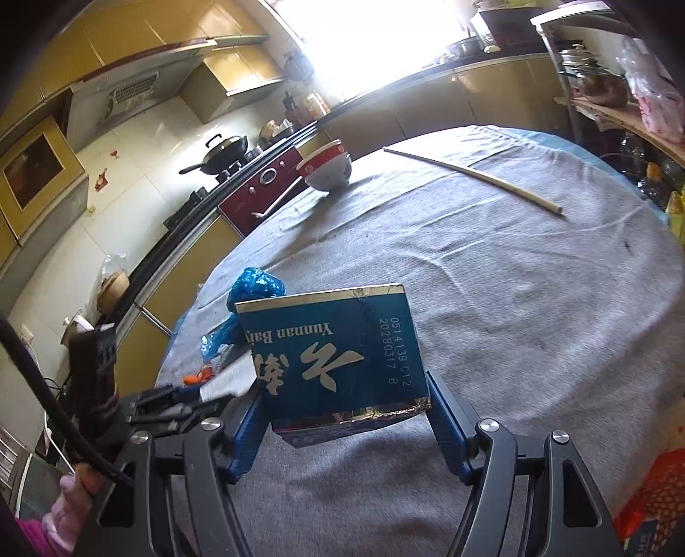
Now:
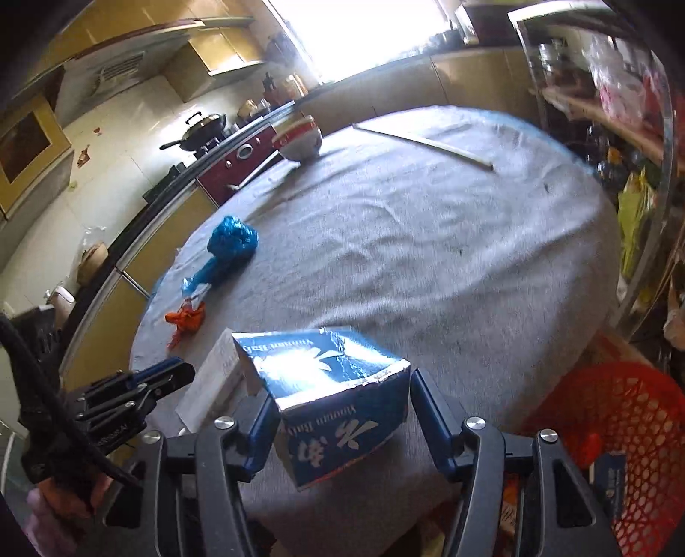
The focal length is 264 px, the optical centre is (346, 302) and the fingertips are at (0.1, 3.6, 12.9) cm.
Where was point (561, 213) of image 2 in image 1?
[649, 287]
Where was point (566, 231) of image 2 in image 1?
[657, 317]
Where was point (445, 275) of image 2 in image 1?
[526, 384]
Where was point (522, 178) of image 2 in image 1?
[598, 229]
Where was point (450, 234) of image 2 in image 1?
[528, 316]
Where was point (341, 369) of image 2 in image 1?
out of view
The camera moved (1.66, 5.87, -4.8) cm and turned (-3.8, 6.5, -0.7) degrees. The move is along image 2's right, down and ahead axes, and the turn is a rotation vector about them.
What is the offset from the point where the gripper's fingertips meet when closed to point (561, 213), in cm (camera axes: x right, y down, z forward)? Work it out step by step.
In image 1: (649, 287)
Lens distortion: too large to triangulate
Estimated depth ≈ 15.3 cm
Right of the camera ≈ 17.6 cm
Down from the camera ≈ -7.3 cm
Offset = (right, down, depth) - fingertips = (17.6, -7.3, 15.3) - (0.1, 3.6, 12.9) = (17.5, -10.9, 2.4) cm
Between the fingers? no
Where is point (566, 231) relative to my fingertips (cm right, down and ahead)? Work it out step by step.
In image 1: (657, 317)
Lens distortion: too large to triangulate
Estimated depth ≈ 14.2 cm
Right of the camera ≈ 16.5 cm
Down from the camera ≈ -5.3 cm
Offset = (right, down, depth) - fingertips = (16.5, -5.3, 14.2) - (0.1, 3.6, 12.9) = (16.4, -8.9, 1.3) cm
Between the fingers? no
